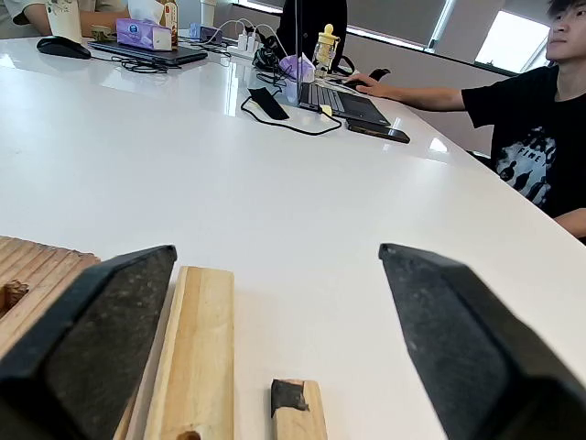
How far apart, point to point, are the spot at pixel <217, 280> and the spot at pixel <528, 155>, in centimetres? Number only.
100.5
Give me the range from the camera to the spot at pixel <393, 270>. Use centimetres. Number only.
9.3
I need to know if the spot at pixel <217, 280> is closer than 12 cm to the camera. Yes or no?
no
